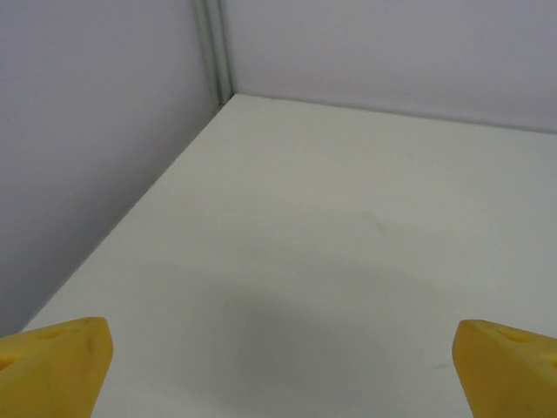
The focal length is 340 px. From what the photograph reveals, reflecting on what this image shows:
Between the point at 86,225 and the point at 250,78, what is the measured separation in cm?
31.4

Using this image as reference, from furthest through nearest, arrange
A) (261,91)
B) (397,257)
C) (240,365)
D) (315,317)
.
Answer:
(261,91) > (397,257) > (315,317) > (240,365)

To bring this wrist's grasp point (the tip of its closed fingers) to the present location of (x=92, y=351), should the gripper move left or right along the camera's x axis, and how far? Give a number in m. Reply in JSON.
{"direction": "left", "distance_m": 0.049}

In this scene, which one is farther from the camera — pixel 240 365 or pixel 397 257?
pixel 397 257

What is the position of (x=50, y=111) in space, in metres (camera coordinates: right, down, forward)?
(-0.203, -0.088, 0.304)

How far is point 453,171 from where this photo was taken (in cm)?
36.9

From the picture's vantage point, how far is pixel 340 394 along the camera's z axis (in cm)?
21.7

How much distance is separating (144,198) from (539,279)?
0.368m

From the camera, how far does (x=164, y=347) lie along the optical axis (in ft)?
0.801

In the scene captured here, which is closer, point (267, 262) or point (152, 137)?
point (267, 262)

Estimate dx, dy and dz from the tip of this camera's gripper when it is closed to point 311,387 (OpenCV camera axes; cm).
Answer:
(2.1, 8.1, 12.8)

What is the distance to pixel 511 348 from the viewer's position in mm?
71

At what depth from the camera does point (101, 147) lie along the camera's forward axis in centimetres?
36.8

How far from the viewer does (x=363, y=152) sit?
402mm

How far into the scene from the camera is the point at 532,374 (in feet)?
0.213

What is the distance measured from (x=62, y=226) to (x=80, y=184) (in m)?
0.047

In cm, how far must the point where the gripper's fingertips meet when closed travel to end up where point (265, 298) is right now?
18.0

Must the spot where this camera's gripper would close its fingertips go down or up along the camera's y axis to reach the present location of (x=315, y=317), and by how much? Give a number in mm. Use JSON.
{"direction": "down", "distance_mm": 47}

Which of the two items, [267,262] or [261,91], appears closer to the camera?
[267,262]

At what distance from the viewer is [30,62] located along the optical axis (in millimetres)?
279

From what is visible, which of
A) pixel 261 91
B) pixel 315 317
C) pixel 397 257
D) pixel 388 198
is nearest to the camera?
pixel 315 317

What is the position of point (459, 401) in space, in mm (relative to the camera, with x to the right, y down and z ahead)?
(115, 120, 211)

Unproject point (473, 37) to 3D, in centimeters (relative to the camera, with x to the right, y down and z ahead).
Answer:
(22.9, -19.8, 38.9)

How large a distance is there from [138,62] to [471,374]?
424 mm

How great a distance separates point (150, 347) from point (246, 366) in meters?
0.072

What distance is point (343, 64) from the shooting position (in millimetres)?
460

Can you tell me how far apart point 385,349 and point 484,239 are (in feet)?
0.482
